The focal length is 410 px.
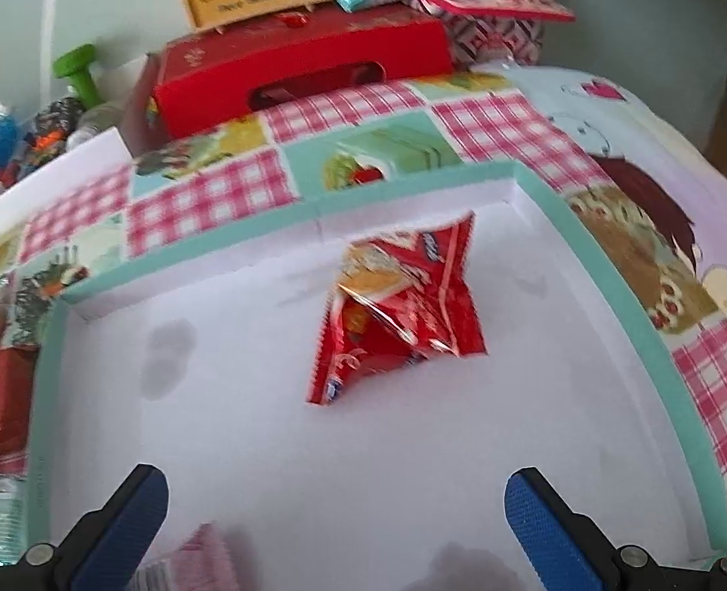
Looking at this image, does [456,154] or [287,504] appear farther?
[456,154]

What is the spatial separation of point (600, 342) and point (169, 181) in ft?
1.017

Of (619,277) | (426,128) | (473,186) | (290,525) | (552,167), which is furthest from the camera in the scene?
(426,128)

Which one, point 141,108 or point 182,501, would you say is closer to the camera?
point 182,501

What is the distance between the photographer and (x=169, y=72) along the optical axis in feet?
1.242

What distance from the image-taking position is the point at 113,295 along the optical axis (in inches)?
8.41

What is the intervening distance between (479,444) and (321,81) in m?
0.399

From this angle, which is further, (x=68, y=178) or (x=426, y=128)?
(x=68, y=178)

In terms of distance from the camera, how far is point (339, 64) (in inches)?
15.74

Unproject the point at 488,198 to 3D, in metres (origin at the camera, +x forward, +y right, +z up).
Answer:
(0.234, 0.075, 0.060)

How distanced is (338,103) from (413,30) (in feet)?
0.600

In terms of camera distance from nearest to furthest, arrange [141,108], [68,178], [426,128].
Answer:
[426,128], [68,178], [141,108]

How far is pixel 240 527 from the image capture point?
14.2cm

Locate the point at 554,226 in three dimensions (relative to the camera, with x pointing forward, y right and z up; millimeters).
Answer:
(207, 106, 40)

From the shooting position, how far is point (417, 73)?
1.394ft

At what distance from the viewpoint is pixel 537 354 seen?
17.5 centimetres

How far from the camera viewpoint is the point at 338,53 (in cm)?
39.3

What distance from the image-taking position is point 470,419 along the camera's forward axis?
0.529ft

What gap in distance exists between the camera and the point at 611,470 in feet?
0.461

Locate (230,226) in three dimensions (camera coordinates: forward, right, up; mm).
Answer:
(211, -71, 39)

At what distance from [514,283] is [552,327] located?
31mm

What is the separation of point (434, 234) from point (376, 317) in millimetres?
43

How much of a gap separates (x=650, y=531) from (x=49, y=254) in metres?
0.432
